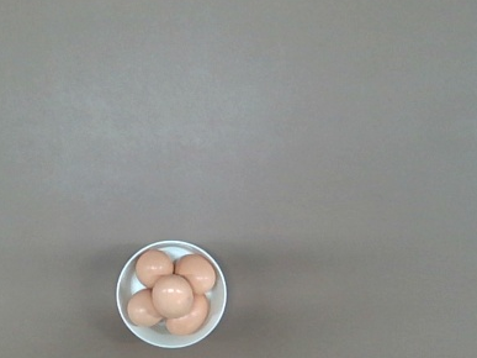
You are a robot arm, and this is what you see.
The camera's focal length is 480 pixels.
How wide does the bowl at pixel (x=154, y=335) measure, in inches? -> 4.8 inches
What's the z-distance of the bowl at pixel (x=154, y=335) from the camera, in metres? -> 0.534 metres
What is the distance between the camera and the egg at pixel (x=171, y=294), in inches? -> 19.7 inches
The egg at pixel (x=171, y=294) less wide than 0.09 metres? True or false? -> true
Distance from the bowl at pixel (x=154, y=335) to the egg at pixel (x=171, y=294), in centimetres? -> 6.2 centimetres
